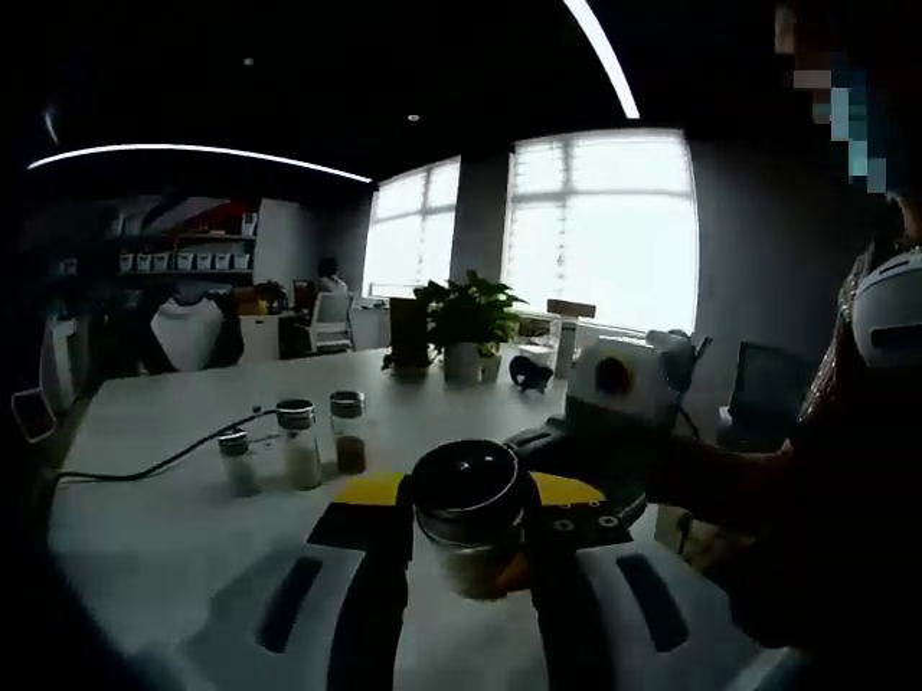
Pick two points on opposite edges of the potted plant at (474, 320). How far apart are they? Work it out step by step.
True size ≈ 34.1 cm
Opposite edges: (464, 284), (492, 379)
Size in pixels = √((492 − 464)² + (379 − 284)²) = 99 px
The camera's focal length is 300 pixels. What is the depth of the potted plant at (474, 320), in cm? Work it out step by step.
Distance = focal length × true size ÷ size in pixels = 300 × 34.1 ÷ 99 = 103.3 cm
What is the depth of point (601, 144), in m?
2.116
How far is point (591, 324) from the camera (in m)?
2.340
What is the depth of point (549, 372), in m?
0.948
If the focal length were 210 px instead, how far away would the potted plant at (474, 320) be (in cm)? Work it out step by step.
Distance = focal length × true size ÷ size in pixels = 210 × 34.1 ÷ 99 = 72.3 cm
